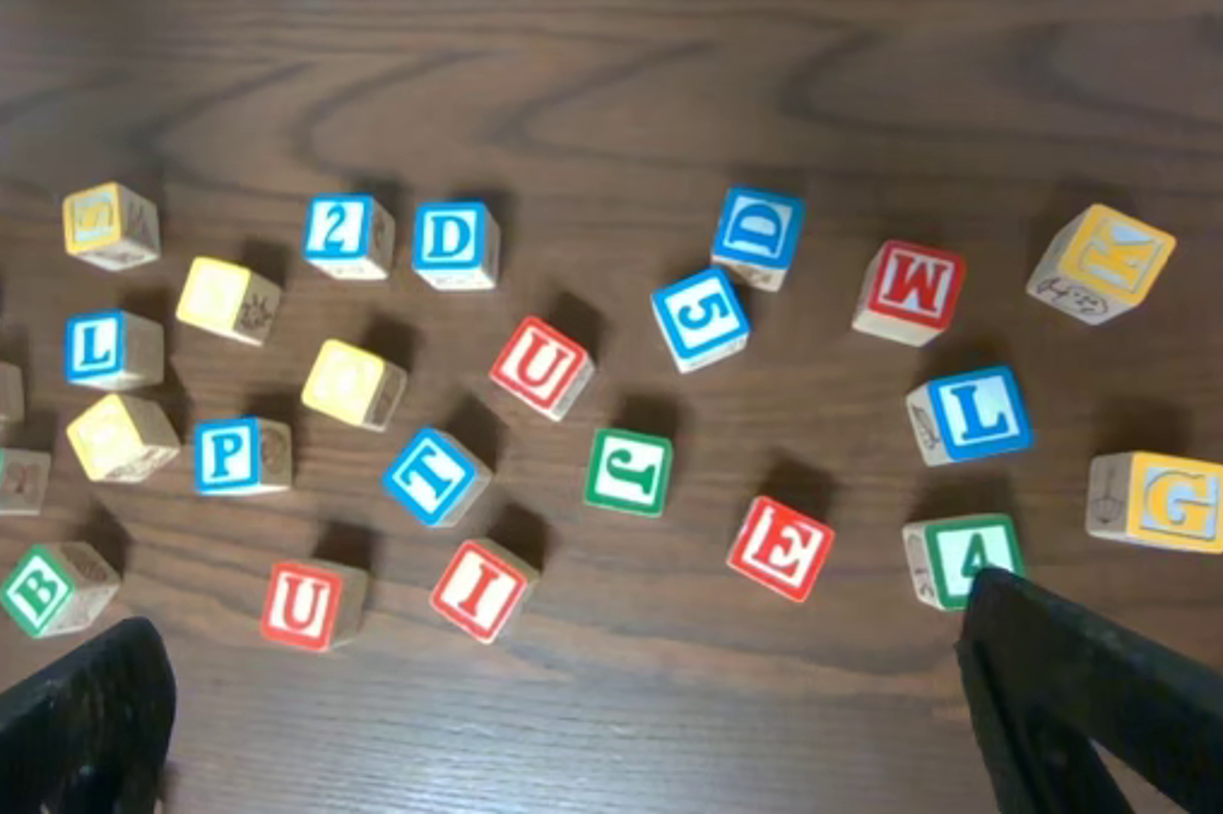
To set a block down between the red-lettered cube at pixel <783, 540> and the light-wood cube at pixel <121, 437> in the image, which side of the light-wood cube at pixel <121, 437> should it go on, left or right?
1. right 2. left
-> 1.
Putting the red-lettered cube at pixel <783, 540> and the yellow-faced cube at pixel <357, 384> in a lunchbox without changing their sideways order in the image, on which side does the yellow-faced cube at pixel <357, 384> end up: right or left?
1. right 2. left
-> 2.
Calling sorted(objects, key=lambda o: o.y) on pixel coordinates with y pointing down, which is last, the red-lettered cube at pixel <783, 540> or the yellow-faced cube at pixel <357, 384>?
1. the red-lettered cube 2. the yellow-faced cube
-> 1.
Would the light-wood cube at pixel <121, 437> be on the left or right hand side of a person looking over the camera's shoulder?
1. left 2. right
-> 1.
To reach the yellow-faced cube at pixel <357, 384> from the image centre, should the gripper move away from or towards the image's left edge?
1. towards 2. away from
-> 1.
